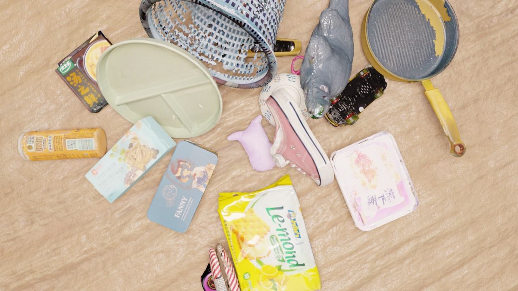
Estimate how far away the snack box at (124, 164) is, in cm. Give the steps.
Edge pixels: (96, 190), (162, 128)
Real size ≈ 17.2 cm
Apparent size = √((162 - 96)² + (190 - 128)²) = 91 px
Focal length ≈ 370 px
Distance from the camera = focal length × real size / apparent size = 370 × 17.2 / 91 = 69.9 cm
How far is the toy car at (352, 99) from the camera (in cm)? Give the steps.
Edge pixels: (380, 73), (330, 124)
Real size ≈ 14.3 cm
Apparent size = √((380 - 330)² + (124 - 73)²) = 71 px
Distance from the camera = focal length × real size / apparent size = 370 × 14.3 / 71 = 74.5 cm
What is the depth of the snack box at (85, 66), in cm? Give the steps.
Edge pixels: (66, 56), (107, 104)
Real size ≈ 12.3 cm
Apparent size = √((107 - 66)² + (104 - 56)²) = 63 px
Distance from the camera = focal length × real size / apparent size = 370 × 12.3 / 63 = 72.2 cm
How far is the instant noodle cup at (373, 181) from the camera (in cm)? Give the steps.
Edge pixels: (357, 141), (390, 221)
Real size ≈ 17.7 cm
Apparent size = √((390 - 357)² + (221 - 141)²) = 87 px
Distance from the camera = focal length × real size / apparent size = 370 × 17.7 / 87 = 75.3 cm
